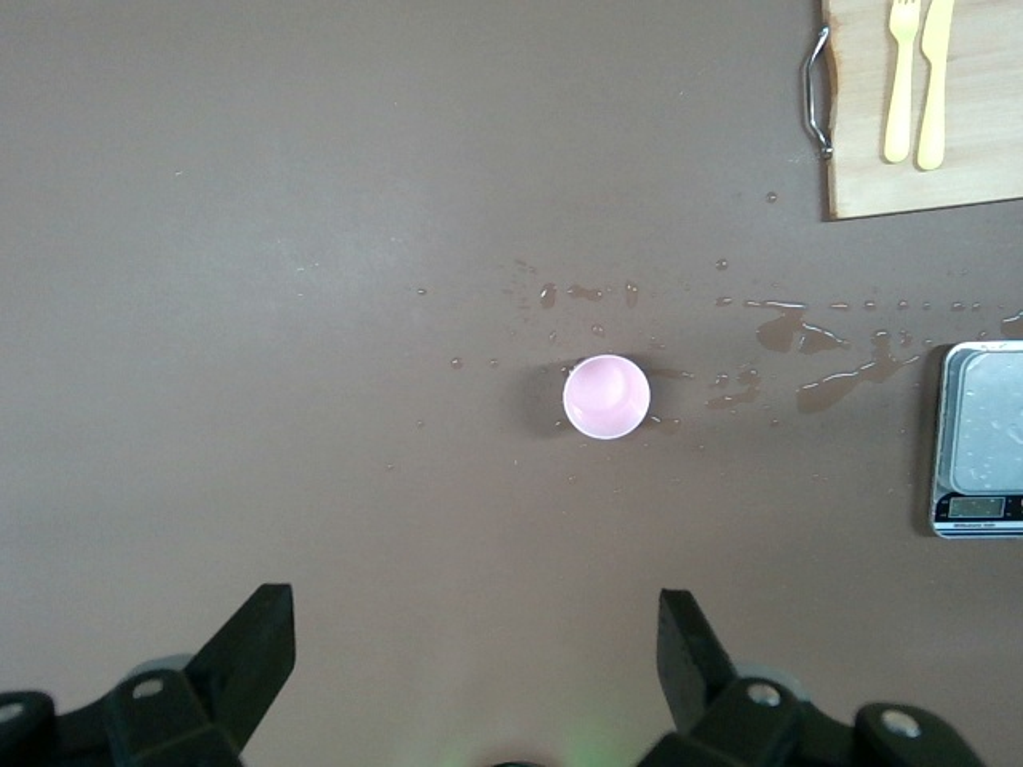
the pink cup grip opening	0.080 m
measured depth of the pink cup	0.592 m
